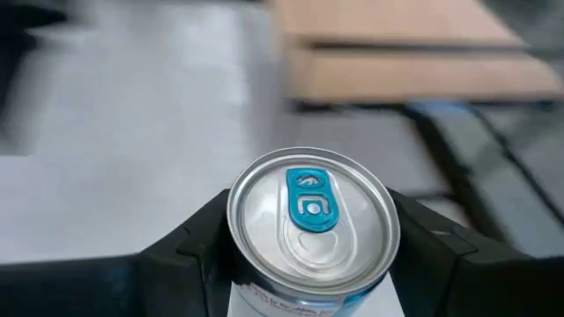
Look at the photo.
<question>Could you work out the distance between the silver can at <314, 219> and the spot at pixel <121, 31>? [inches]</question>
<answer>Roughly 17.3 inches</answer>
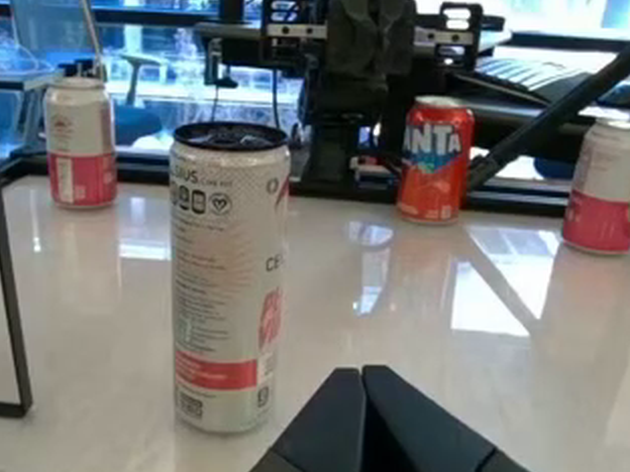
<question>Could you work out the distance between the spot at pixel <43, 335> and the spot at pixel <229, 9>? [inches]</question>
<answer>Roughly 35.5 inches</answer>
